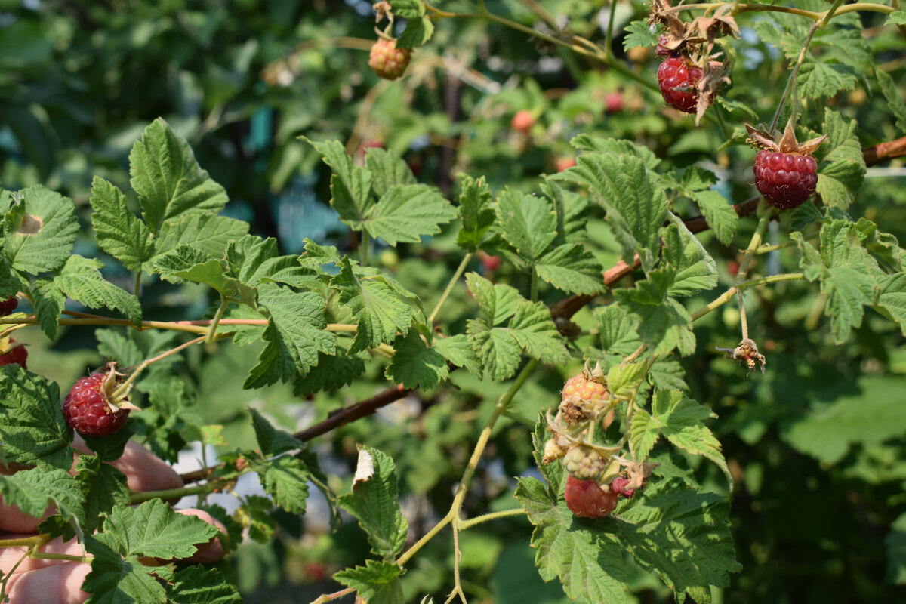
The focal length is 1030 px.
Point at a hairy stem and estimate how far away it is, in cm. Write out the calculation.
Position in the image: (449, 287)
Edge pixels: (427, 323), (470, 252)
Size in the image = sqrt((470 - 427)^2 + (323 - 252)^2) = 83 px
Actual size: about 2.7 cm
Depth = focal length * actual size / size in the image = 1030 * 2.7 / 83 = 33.5 cm
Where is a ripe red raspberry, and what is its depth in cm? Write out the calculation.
Position in the image: (784, 167)
Edge pixels: (766, 132), (796, 205)
Size in the image = sqrt((796 - 766)^2 + (205 - 132)^2) = 79 px
Actual size: about 2.1 cm
Depth = focal length * actual size / size in the image = 1030 * 2.1 / 79 = 27.4 cm
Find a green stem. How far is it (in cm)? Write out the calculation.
Position in the image: (471, 462)
Edge pixels: (402, 565), (533, 359)
Size in the image = sqrt((533 - 402)^2 + (565 - 359)^2) = 244 px
Actual size: about 7.0 cm
Depth = focal length * actual size / size in the image = 1030 * 7.0 / 244 = 29.5 cm
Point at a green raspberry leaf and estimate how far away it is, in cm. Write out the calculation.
Position in the image: (624, 199)
Edge pixels: (574, 140), (657, 254)
Size in the image = sqrt((657 - 574)^2 + (254 - 140)^2) = 141 px
Actual size: about 3.8 cm
Depth = focal length * actual size / size in the image = 1030 * 3.8 / 141 = 27.8 cm
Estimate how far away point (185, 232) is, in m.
0.32
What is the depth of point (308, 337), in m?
0.28
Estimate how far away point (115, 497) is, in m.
0.30
